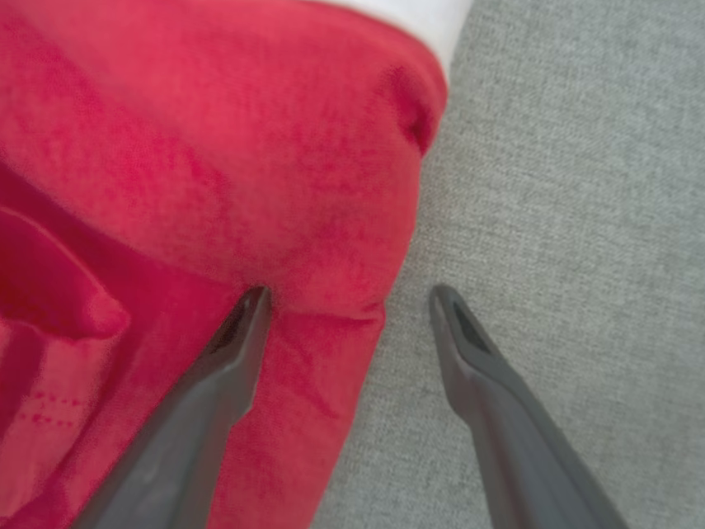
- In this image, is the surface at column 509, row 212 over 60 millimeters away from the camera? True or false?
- True.
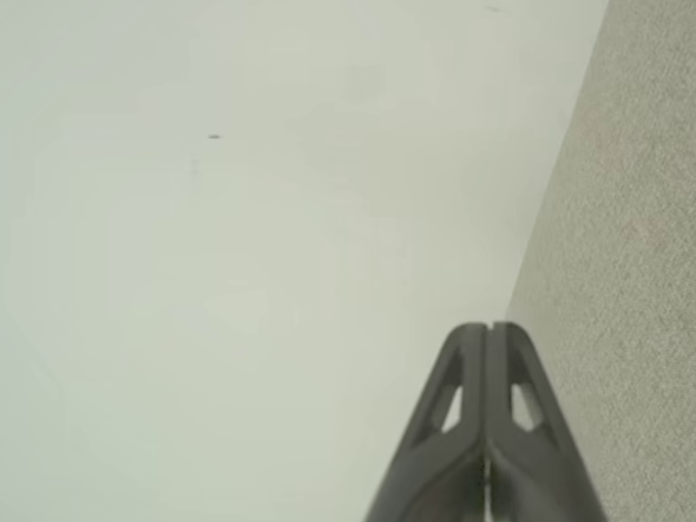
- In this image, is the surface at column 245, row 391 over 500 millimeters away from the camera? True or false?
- True.
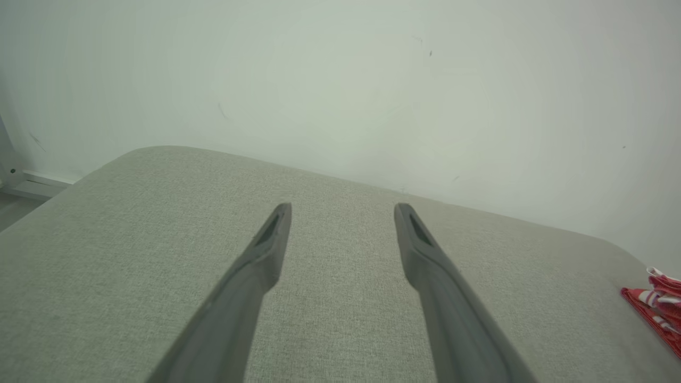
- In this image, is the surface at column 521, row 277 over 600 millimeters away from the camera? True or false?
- False.
